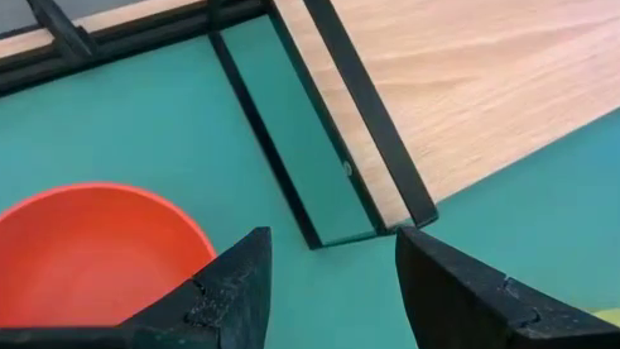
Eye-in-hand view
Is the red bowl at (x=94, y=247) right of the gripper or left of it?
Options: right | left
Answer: left
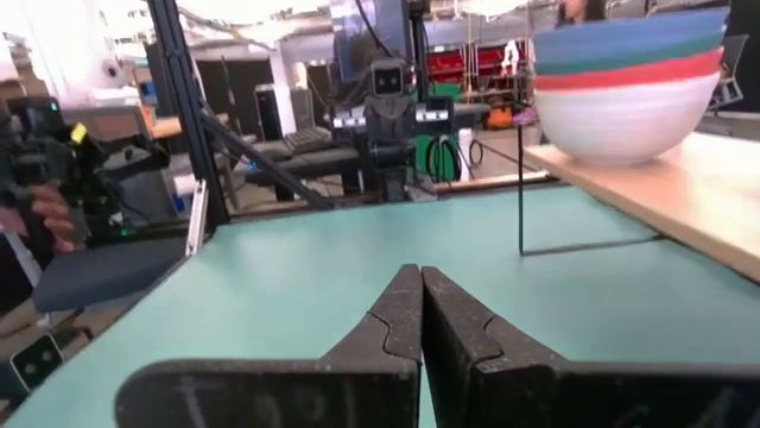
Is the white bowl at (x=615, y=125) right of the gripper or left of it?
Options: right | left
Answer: right
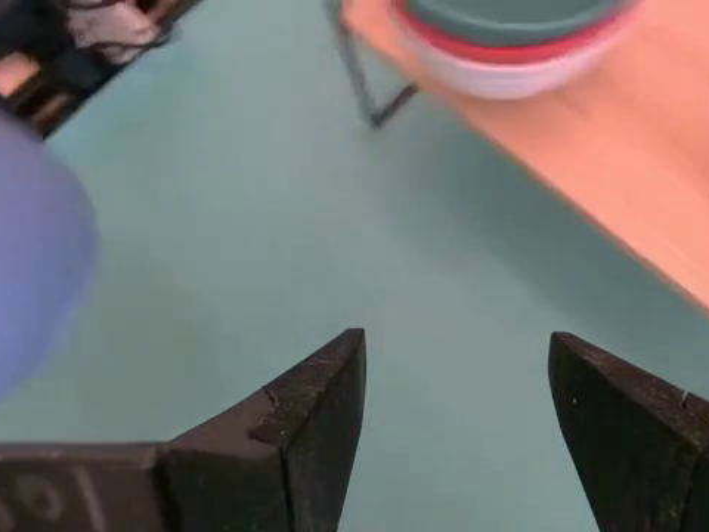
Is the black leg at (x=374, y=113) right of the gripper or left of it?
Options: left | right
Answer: left
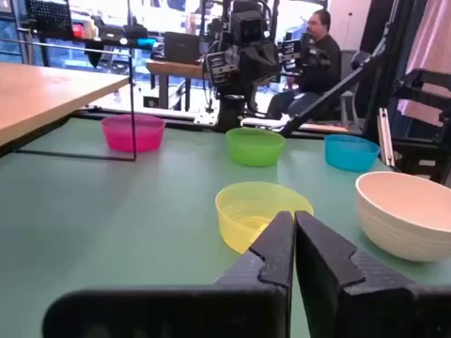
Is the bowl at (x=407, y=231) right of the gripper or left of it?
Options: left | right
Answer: right
